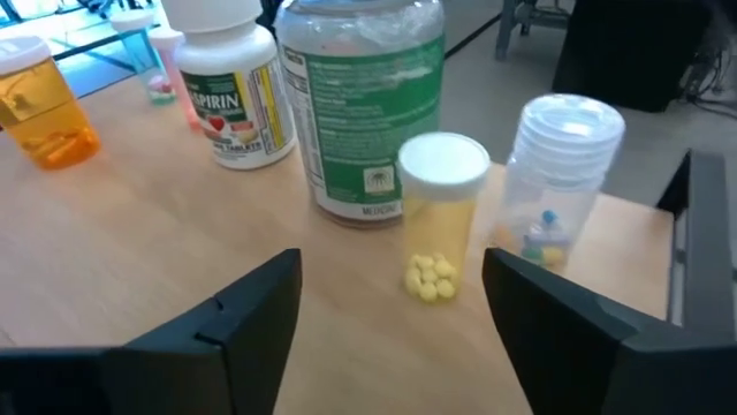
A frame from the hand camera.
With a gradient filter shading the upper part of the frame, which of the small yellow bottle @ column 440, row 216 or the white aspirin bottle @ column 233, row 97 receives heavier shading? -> the white aspirin bottle
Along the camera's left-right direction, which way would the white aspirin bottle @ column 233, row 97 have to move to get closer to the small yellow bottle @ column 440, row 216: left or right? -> right
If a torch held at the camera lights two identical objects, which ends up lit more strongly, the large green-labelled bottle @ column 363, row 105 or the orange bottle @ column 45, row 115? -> the large green-labelled bottle
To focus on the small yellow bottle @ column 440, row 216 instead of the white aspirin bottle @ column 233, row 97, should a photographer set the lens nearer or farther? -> nearer
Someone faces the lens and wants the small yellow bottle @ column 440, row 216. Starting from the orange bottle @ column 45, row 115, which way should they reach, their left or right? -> left
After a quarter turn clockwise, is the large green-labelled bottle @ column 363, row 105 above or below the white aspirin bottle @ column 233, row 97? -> below
